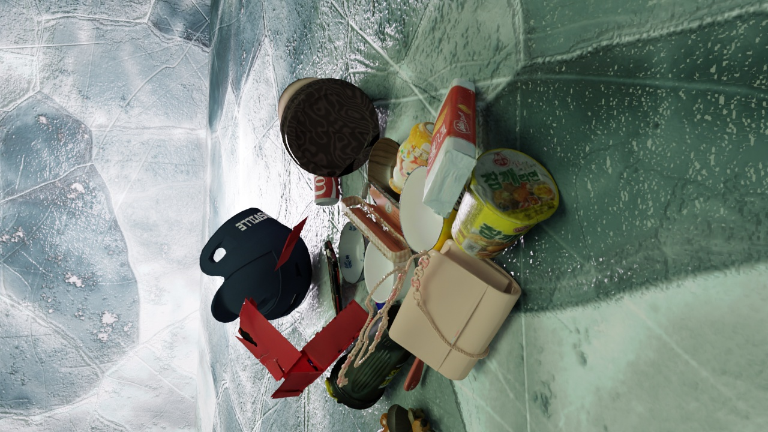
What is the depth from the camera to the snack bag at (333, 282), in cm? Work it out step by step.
Opposite edges: (327, 240), (339, 313)
Physical span across the view ≈ 14.3 cm
Span in the image = √((339 − 327)² + (313 − 240)²) = 74 px
Focal length ≈ 550 px
Distance = focal length × physical span / span in the image = 550 × 14.3 / 74 = 106.3 cm
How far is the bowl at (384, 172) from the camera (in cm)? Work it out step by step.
Opposite edges: (390, 138), (390, 201)
Physical span across the view ≈ 10.2 cm
Span in the image = 201 − 138 = 63 px
Distance = focal length × physical span / span in the image = 550 × 10.2 / 63 = 89.0 cm
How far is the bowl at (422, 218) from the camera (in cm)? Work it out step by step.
Opposite edges: (423, 166), (423, 251)
Physical span across the view ≈ 11.4 cm
Span in the image = 251 − 166 = 85 px
Distance = focal length × physical span / span in the image = 550 × 11.4 / 85 = 73.8 cm
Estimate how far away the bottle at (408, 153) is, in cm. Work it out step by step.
Opposite edges: (420, 122), (400, 194)
Physical span across the view ≈ 10.6 cm
Span in the image = √((420 − 400)² + (194 − 122)²) = 75 px
Distance = focal length × physical span / span in the image = 550 × 10.6 / 75 = 77.7 cm
